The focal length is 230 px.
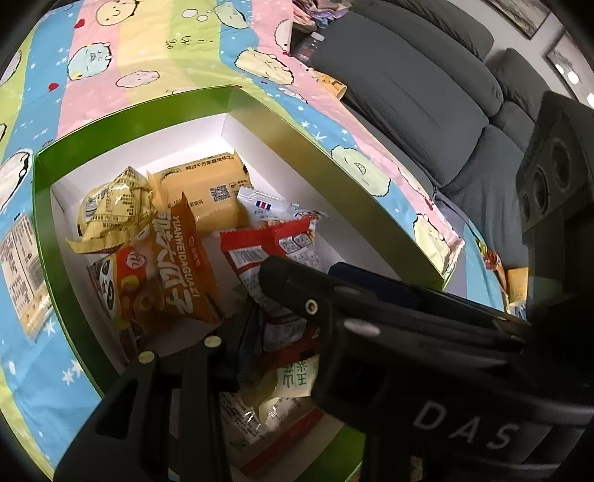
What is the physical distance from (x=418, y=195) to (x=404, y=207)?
0.399 feet

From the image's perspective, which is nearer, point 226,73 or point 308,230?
point 308,230

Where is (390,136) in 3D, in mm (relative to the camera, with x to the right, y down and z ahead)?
(270, -308, 572)

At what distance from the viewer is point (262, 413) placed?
101mm

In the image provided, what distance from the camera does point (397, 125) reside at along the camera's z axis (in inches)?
21.22

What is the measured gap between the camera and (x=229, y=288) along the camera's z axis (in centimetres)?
15.4

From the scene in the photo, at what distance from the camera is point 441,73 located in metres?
0.477

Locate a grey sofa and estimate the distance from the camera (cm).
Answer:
(419,93), 49.0 cm

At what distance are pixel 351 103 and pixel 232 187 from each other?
580mm

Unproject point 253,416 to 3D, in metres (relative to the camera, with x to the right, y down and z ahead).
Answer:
(-0.026, 0.105, 0.106)

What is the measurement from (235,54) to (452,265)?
667 mm

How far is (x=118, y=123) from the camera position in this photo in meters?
0.119

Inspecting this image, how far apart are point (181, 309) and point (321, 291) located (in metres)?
0.070

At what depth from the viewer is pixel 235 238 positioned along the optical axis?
0.119 m

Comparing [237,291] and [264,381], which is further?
[237,291]

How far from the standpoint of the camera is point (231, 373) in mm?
62

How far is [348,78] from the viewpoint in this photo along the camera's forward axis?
0.513 meters

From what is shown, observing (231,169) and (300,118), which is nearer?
(231,169)
